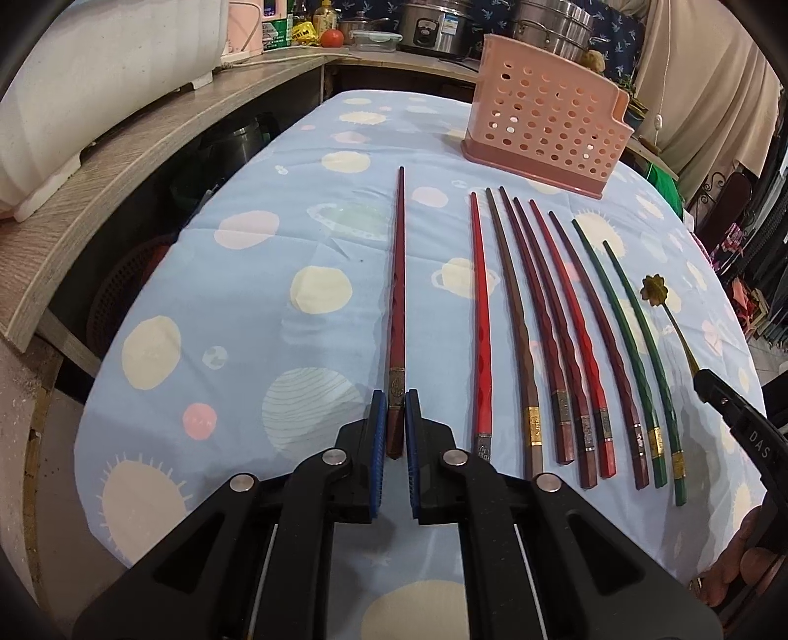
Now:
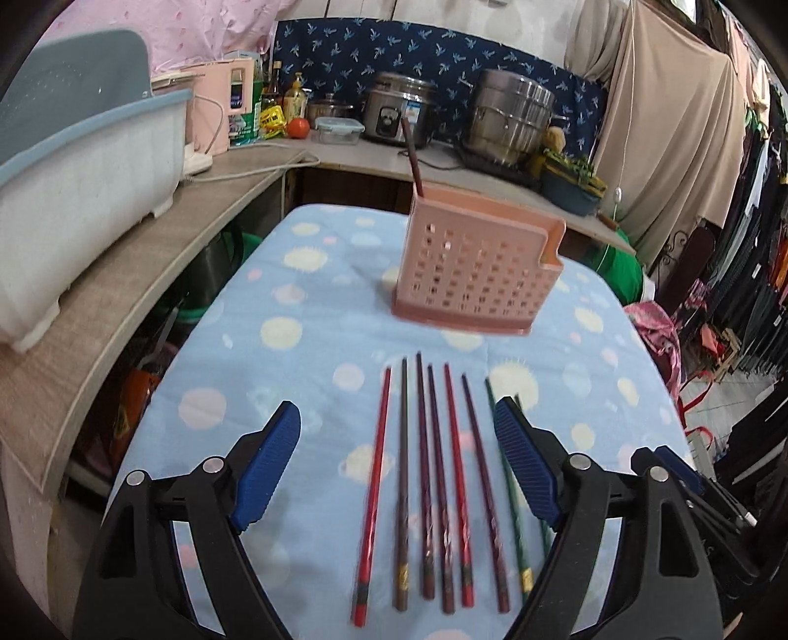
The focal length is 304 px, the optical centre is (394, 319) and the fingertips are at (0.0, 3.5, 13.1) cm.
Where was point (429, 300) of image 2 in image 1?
[506, 140]
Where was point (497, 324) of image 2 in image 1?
[572, 180]
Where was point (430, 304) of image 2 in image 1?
[507, 146]
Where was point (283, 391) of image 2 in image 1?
[353, 205]
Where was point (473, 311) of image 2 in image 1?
[550, 160]
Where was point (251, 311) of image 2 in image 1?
[308, 149]
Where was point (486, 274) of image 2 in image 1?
[563, 119]
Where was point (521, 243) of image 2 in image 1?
[595, 93]
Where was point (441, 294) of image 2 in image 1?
[518, 135]
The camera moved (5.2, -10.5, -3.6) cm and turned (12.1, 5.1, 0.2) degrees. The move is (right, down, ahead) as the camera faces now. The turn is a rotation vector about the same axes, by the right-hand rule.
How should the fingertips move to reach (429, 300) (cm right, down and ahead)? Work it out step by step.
Match in image 1: (506, 140)
Lens distortion: too large to triangulate
Depth ≈ 34.4 cm
Right of the camera = (x - centre x) · depth / focal length = (429 - 394) · 34.4 / 304 = 4.0 cm
Down from the camera = (y - centre y) · depth / focal length = (300 - 319) · 34.4 / 304 = -2.1 cm
Offset = (right, down, depth) - fingertips = (4.0, -2.1, 34.4) - (0.0, 3.5, 13.1) = (4.0, -5.6, 21.3) cm
Is that point where the fingertips would close? no
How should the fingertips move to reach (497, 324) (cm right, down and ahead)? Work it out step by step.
Match in image 1: (572, 180)
Lens distortion: too large to triangulate
Depth ≈ 36.2 cm
Right of the camera ≈ 12.8 cm
Down from the camera ≈ 0.6 cm
Offset = (right, down, depth) - fingertips = (12.8, 0.6, 36.2) - (0.0, 3.5, 13.1) = (12.8, -2.9, 23.1) cm
Is that point where the fingertips would close? no
